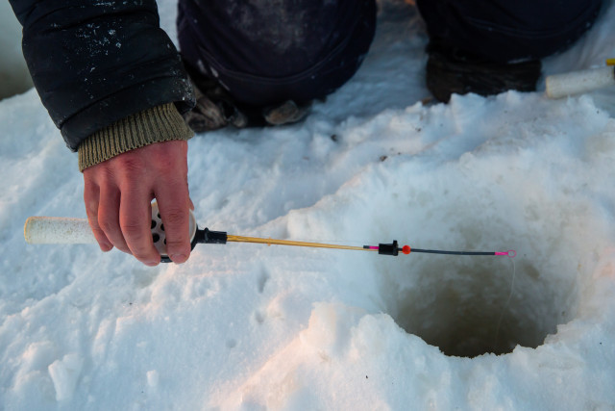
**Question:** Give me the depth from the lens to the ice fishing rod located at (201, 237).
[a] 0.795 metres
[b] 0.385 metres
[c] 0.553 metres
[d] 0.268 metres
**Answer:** c

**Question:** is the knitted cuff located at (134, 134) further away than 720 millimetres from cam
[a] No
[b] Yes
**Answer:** a

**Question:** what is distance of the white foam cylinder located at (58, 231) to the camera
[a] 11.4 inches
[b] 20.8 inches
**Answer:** b

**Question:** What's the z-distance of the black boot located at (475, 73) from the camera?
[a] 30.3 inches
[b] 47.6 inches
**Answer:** a

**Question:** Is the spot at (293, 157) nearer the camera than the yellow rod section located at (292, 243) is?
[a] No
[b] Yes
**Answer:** a

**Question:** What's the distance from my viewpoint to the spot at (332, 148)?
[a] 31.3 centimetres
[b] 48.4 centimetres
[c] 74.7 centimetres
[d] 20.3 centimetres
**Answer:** c

